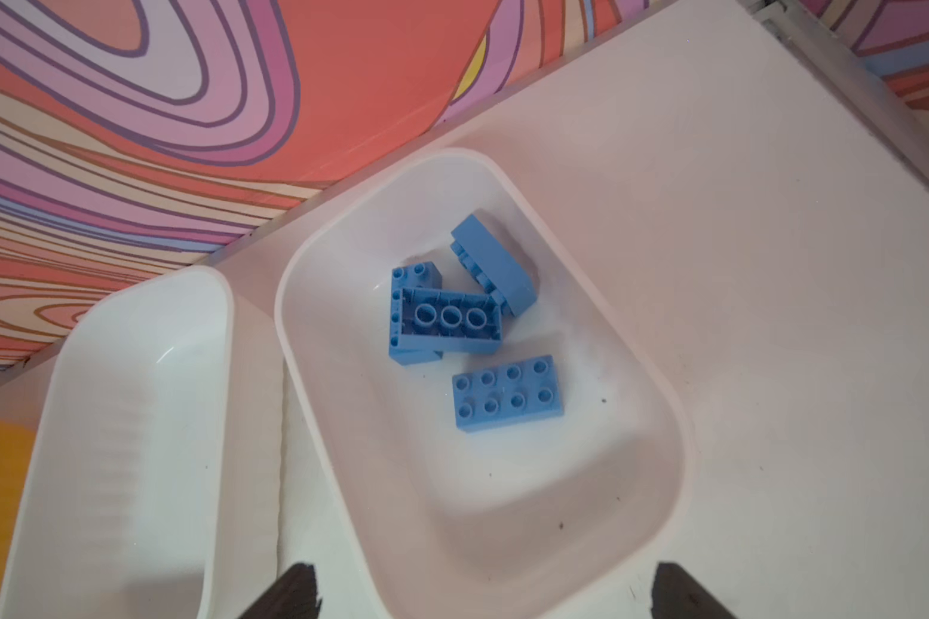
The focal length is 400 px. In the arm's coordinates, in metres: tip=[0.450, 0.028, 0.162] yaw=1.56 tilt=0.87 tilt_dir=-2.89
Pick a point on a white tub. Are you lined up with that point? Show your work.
White tub: at (675, 447)
Spot straight below the gripper: (552, 545)
Offset right in the image: about 0.063 m
Offset up in the image: about 0.041 m
Image right, in the arm's axes = (cos(yaw), sin(yaw)) = (cos(1.56), sin(1.56)) = (0.011, 1.000)
Image up, in the arm's axes = (-sin(yaw), cos(yaw)) = (-1.000, 0.011)
Move = offset right * image right + offset up * image up = 0.063 * (0.011, 1.000) + 0.041 * (-1.000, 0.011) = (-0.040, 0.063) m
Target = tip + move = (0.450, 0.028) + (-0.040, 0.063) = (0.410, 0.091) m
Distance to move = sqrt((-0.040)^2 + 0.063^2) = 0.075 m
Lined up (within 0.02 m)? 0.075 >= 0.02, so no
